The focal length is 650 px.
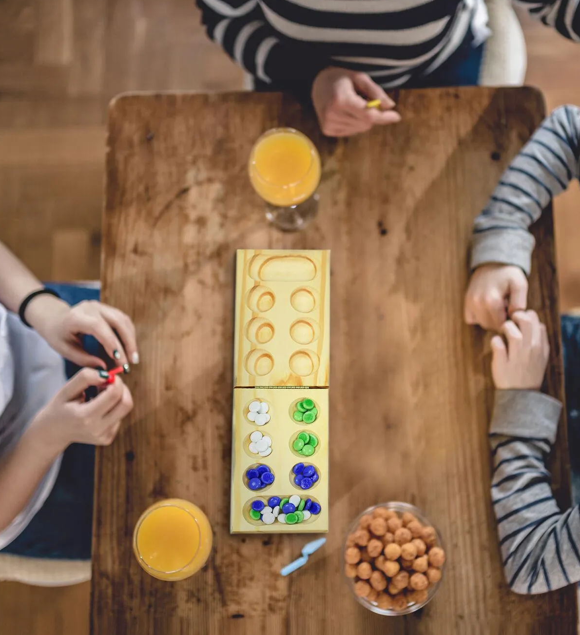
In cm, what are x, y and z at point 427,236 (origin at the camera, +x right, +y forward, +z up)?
(22, 101, 13)

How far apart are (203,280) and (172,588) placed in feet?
1.47

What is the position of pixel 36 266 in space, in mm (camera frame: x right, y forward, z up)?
(-698, 1800, 141)

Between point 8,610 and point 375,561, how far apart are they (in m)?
1.18

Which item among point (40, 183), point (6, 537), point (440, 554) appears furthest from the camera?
point (40, 183)

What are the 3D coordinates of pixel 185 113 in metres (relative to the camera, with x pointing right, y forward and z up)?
(-0.17, 1.04, 0.33)

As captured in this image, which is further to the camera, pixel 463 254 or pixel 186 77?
pixel 186 77

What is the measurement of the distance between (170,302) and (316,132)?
36 cm

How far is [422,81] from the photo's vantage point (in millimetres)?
1241

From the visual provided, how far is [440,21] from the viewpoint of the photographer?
103cm

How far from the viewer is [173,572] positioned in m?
0.90

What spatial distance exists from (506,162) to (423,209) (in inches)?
6.1

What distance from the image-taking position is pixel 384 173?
3.36ft

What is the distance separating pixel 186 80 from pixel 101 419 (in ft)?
3.95

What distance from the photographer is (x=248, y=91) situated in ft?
3.40

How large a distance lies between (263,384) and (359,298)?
0.65ft

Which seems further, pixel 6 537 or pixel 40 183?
pixel 40 183

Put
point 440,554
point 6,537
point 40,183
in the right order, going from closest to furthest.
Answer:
point 440,554 → point 6,537 → point 40,183

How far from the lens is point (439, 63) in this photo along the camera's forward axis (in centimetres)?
120

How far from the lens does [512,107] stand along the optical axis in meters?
1.03

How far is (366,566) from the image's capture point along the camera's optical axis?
89 cm

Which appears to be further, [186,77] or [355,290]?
[186,77]

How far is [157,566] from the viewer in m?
0.91
